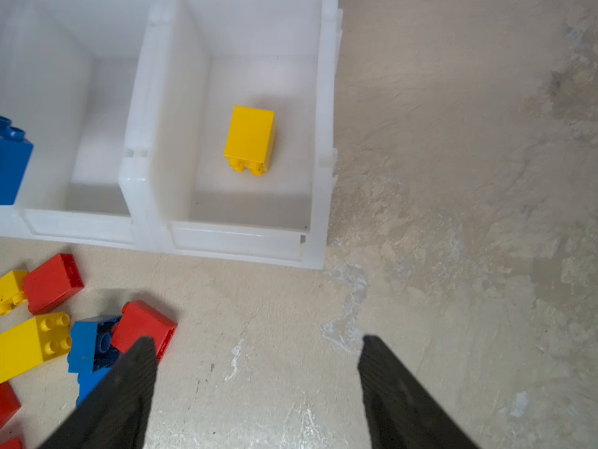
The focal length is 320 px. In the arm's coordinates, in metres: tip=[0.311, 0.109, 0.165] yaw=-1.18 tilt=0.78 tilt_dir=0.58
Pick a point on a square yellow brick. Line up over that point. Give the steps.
Square yellow brick: at (252, 127)
Going straight down, the gripper lands at: (291, 312)
Gap right in the picture ≈ -0.022 m
Gap up in the picture ≈ 0.124 m
Picture right, in the arm's axes = (cos(yaw), sin(yaw)) = (cos(-1.18), sin(-1.18)) = (0.381, -0.925)
Picture up, in the arm's axes = (-sin(yaw), cos(yaw)) = (0.925, 0.381)
Move = gap right × picture right + gap up × picture up = -0.022 × (0.381, -0.925) + 0.124 × (0.925, 0.381) = (0.106, 0.068) m
New position = tip + move = (0.311, 0.109) + (0.106, 0.068) = (0.417, 0.177) m
Length of the move = √(0.106² + 0.068²) = 0.126 m
Lined up already (within 0.02 m)? 0.126 ≥ 0.02, so no
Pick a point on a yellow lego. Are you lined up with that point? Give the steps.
Yellow lego: at (35, 341)
Going straight down, the gripper lands at: (291, 312)
Gap right in the picture ≈ -0.187 m
Gap up in the picture ≈ -0.019 m
Picture right, in the arm's axes = (cos(yaw), sin(yaw)) = (cos(-1.18), sin(-1.18)) = (0.381, -0.925)
Picture up, in the arm's axes = (-sin(yaw), cos(yaw)) = (0.925, 0.381)
Move = gap right × picture right + gap up × picture up = -0.187 × (0.381, -0.925) + (-0.019) × (0.925, 0.381) = (-0.089, 0.166) m
New position = tip + move = (0.311, 0.109) + (-0.089, 0.166) = (0.222, 0.275) m
Length of the move = √((-0.089)² + 0.166²) = 0.188 m
Lined up (within 0.02 m)? 0.188 ≥ 0.02, so no
